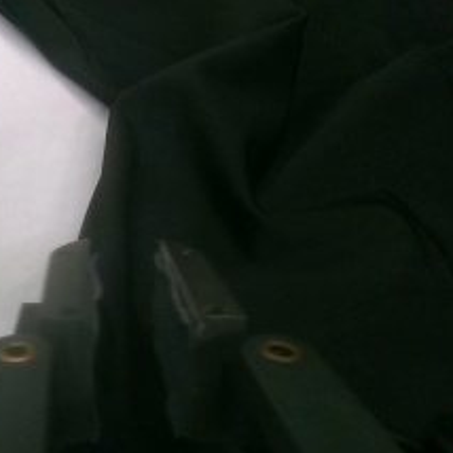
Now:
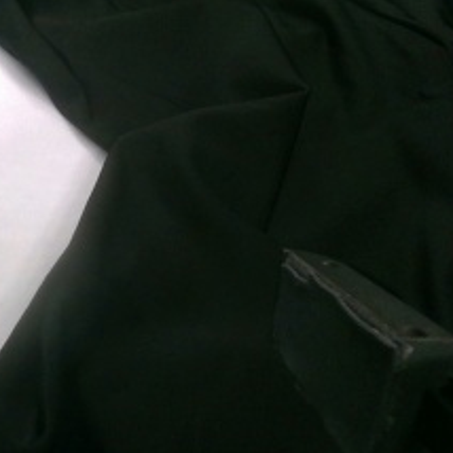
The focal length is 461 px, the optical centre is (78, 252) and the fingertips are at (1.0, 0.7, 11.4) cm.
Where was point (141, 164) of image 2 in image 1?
[145, 118]
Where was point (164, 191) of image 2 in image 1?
[170, 145]
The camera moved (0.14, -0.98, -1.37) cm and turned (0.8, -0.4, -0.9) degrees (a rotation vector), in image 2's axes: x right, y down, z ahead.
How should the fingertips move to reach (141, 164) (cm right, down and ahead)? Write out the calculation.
Match in image 1: (145, 118)
Lens distortion: small
Corrected for the turn = (145, 118) rotated by (-0.8, 0.4, 0.9) degrees = (150, 126)
Shift in y = 126 - 164 = -38 px
Pixels from centre = 126 - 252 = -126 px
Depth = (focal length * move down - pixels from centre * move ahead) / shift = (461 * (-0.98) - (-126) * (-1.37)) / (-38) = (-451.78 - 172.62) / (-38) = -624.4 / (-38) = 16.4 cm
Right of the camera = (x - centre x) * depth / focal length = (141 - 78) * 16.4 / 461 = 2.2 cm
Down from the camera = (y - centre y) * depth / focal length = (164 - 252) * 16.4 / 461 = -3.1 cm
From the fingertips = (right, down, depth) - fingertips = (2.2, -3.1, 16.4) - (1.0, 0.7, 11.4) = (1.2, -3.8, 5.0) cm
Would closing now pinch that exact spot? no
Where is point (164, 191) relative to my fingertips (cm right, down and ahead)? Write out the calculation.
Match in image 1: (170, 145)
Lens distortion: small
Corrected for the turn = (170, 145) rotated by (-0.8, 0.4, 0.9) degrees = (175, 153)
Shift in y = 153 - 191 = -38 px
Pixels from centre = 153 - 252 = -99 px
Depth = (focal length * move down - pixels from centre * move ahead) / shift = (461 * (-0.98) - (-99) * (-1.37)) / (-38) = (-451.78 - 135.63) / (-38) = -587.41 / (-38) = 15.5 cm
Right of the camera = (x - centre x) * depth / focal length = (164 - 78) * 15.5 / 461 = 2.9 cm
Down from the camera = (y - centre y) * depth / focal length = (191 - 252) * 15.5 / 461 = -2.1 cm
From the fingertips = (right, down, depth) - fingertips = (2.9, -2.1, 15.5) - (1.0, 0.7, 11.4) = (1.9, -2.8, 4.1) cm
Would closing now pinch that exact spot? no
